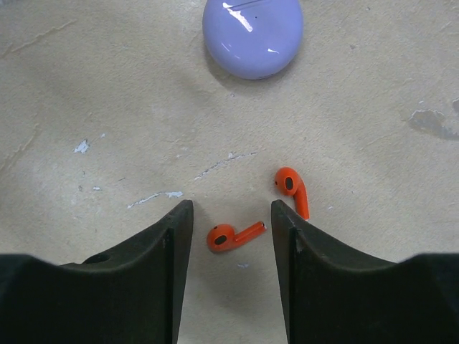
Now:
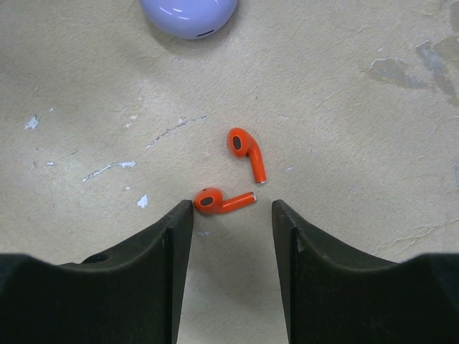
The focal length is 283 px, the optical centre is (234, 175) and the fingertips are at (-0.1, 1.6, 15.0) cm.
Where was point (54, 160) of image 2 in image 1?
[100, 186]
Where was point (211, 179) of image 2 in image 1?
[256, 213]
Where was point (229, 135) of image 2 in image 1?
[279, 174]
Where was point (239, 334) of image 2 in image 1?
out of view
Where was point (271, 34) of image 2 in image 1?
[323, 79]
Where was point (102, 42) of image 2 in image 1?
[160, 73]
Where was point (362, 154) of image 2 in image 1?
[398, 197]
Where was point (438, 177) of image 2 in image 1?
out of view
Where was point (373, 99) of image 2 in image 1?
[411, 147]
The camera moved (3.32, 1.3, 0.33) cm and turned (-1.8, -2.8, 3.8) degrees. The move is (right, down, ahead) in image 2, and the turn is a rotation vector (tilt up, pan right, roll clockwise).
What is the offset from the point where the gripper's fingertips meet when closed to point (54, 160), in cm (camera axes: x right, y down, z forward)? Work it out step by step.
Match in image 1: (100, 186)
Lens distortion: small
With the camera's turn undone = (100, 186) rotated by (1.8, 2.8, -3.8) degrees = (117, 185)
Parallax in x = 117 - 54 = 63 px
Pixels from centre = 117 - 234 = -117 px
Depth = (focal length * move right - pixels from centre * move ahead) / parallax = (283 * 3.32 - (-117) * 0.33) / 63 = (939.56 - (-38.61)) / 63 = 978.17 / 63 = 15.5 cm
Right of the camera = (x - centre x) * depth / focal length = (54 - 234) * 15.5 / 283 = -9.9 cm
Down from the camera = (y - centre y) * depth / focal length = (160 - 175) * 15.5 / 283 = -0.8 cm
Offset = (right, down, depth) - fingertips = (-9.9, -0.8, 15.5) - (-0.1, 1.6, 15.0) = (-9.8, -2.4, 0.5) cm
Between the fingers? no
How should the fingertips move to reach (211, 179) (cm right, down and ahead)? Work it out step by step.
Match in image 1: (256, 213)
Lens distortion: small
With the camera's turn undone = (256, 213) rotated by (1.8, 2.8, -3.8) degrees = (272, 202)
Parallax in x = 272 - 211 = 61 px
Pixels from centre = 272 - 234 = 38 px
Depth = (focal length * move right - pixels from centre * move ahead) / parallax = (283 * 3.32 - 38 * 0.33) / 61 = (939.56 - 12.54) / 61 = 927.02 / 61 = 15.2 cm
Right of the camera = (x - centre x) * depth / focal length = (211 - 234) * 15.2 / 283 = -1.2 cm
Down from the camera = (y - centre y) * depth / focal length = (179 - 175) * 15.2 / 283 = 0.2 cm
Offset = (right, down, depth) - fingertips = (-1.2, 0.2, 15.2) - (-0.1, 1.6, 15.0) = (-1.1, -1.4, 0.2) cm
Between the fingers? maybe
